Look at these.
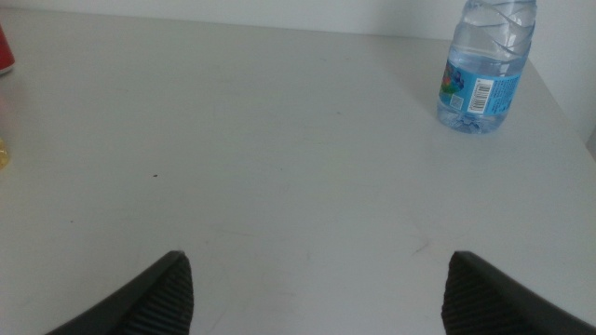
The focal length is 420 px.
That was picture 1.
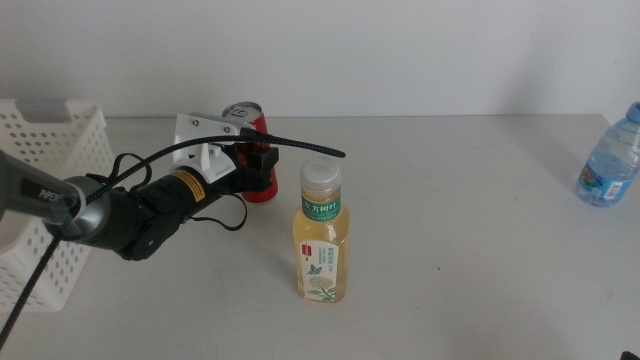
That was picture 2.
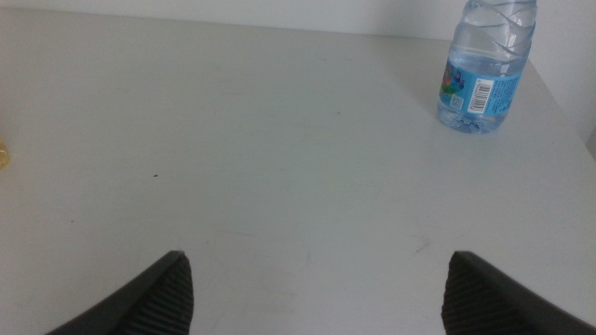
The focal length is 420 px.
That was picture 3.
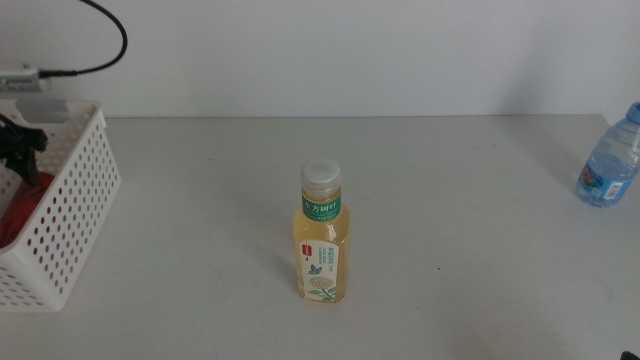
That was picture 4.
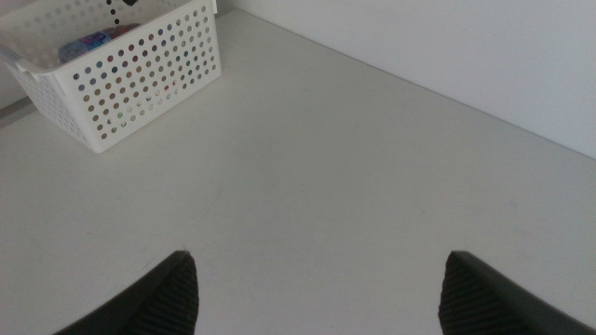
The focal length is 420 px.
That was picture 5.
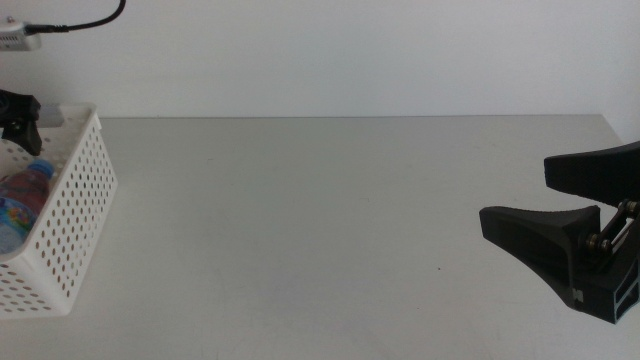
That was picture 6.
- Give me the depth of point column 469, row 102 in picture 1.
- Roughly 38.0 centimetres.
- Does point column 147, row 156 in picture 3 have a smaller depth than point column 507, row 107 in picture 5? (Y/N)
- Y.
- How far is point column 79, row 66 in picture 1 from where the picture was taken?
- Roughly 49.4 centimetres.
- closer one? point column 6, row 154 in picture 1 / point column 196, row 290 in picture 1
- Point column 196, row 290 in picture 1.
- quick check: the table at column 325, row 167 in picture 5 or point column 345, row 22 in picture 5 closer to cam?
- The table at column 325, row 167 in picture 5.
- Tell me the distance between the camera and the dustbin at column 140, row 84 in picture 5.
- Roughly 56.9 centimetres.
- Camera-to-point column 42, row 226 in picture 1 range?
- Roughly 29.8 centimetres.
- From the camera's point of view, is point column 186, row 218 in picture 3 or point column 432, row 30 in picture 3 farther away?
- Point column 432, row 30 in picture 3.
